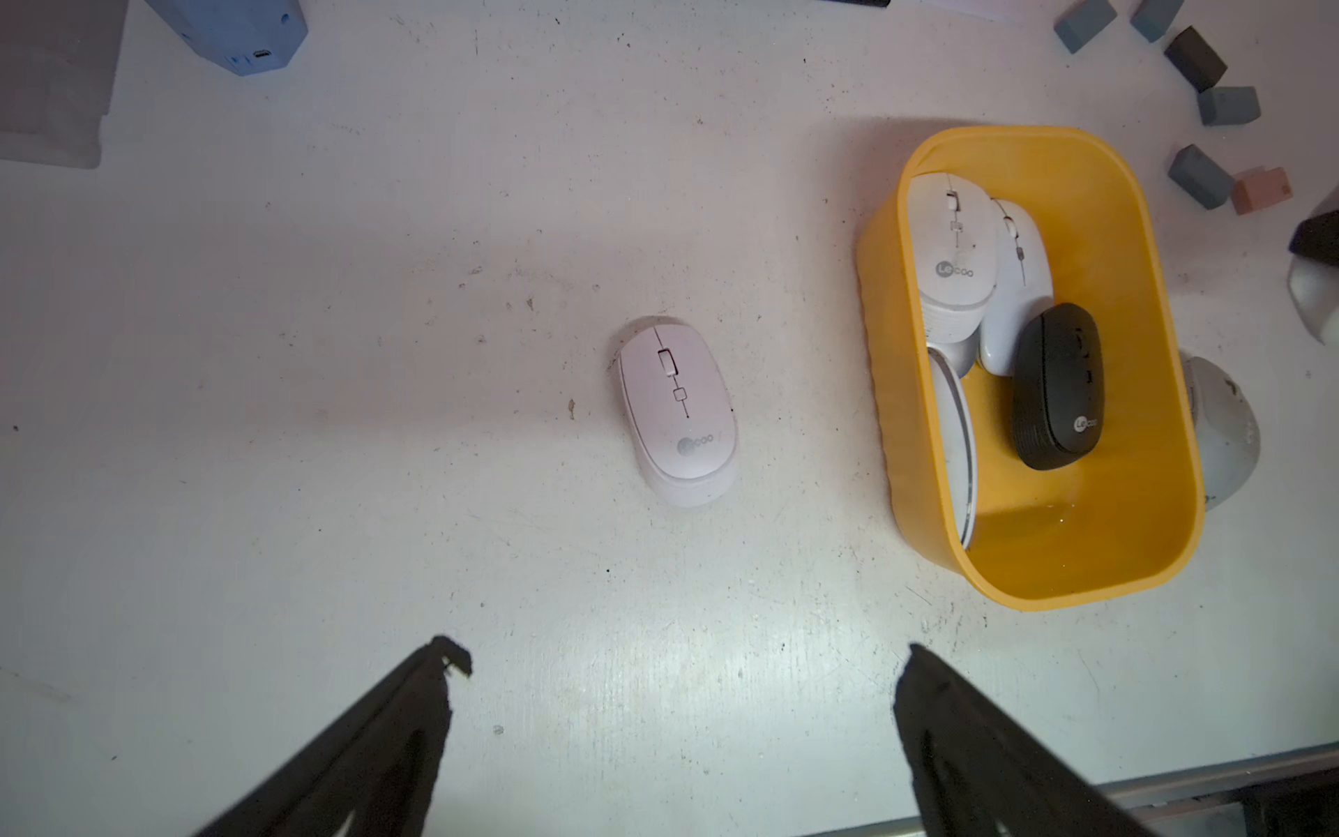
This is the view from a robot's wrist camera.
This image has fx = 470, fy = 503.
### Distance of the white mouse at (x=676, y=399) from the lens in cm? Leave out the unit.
25.6

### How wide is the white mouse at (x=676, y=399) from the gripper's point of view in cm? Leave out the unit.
5.7

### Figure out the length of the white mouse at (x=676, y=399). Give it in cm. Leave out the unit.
9.9

